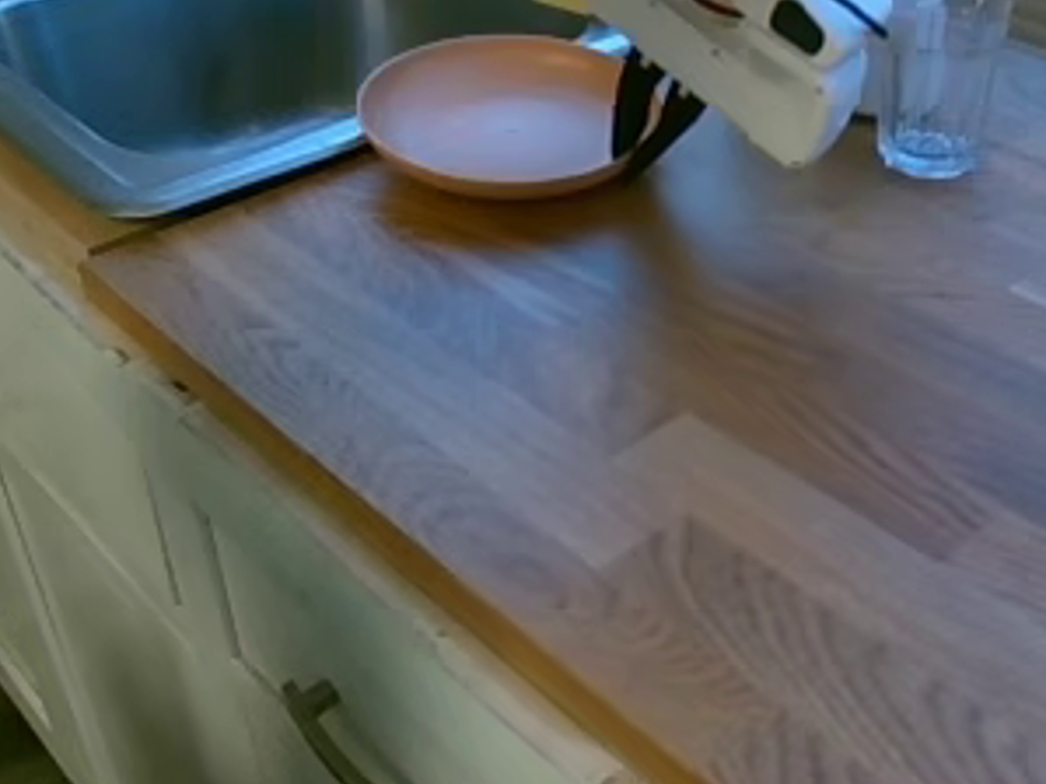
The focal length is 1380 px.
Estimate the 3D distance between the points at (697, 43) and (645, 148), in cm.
9.3
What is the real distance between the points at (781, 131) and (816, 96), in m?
0.040
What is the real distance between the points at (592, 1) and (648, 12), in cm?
3.8
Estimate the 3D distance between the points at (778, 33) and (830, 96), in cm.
4.3
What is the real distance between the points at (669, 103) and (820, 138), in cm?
10.4
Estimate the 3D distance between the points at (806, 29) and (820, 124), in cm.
5.8
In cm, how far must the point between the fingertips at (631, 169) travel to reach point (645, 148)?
3.5
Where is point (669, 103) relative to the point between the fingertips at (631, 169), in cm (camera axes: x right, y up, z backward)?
2.5, 3.3, 6.1
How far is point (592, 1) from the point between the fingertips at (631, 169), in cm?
11.9
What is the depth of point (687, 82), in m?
0.765
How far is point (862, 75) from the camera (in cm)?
72.4
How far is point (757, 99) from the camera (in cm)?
74.3
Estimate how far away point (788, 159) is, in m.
0.751
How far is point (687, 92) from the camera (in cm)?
77.8
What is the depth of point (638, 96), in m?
0.800
